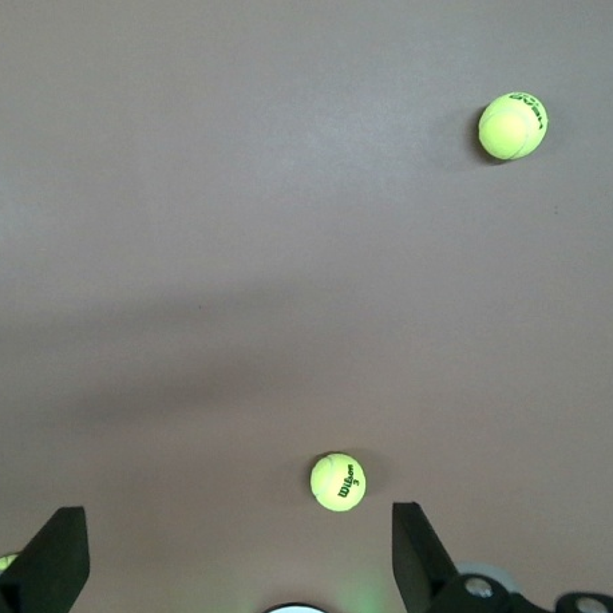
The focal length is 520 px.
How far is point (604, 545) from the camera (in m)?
0.691
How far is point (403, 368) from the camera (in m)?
0.643
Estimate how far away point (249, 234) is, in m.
0.612
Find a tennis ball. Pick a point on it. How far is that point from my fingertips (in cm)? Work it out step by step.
Where the fingertips would meet: pixel (240, 512), depth ≈ 16.4 cm
Tennis ball: pixel (514, 123), depth ≈ 52.1 cm
Forward = object depth - fingertip depth = 52.1 - 16.4 = 35.7 cm
Right of the fingertips ≈ 25.4 cm
Down from the fingertips ≈ -26.2 cm
Total distance = √(forward² + right² + down²) = √(35.7² + 25.4² + (-26.2)²) = 51.0 cm
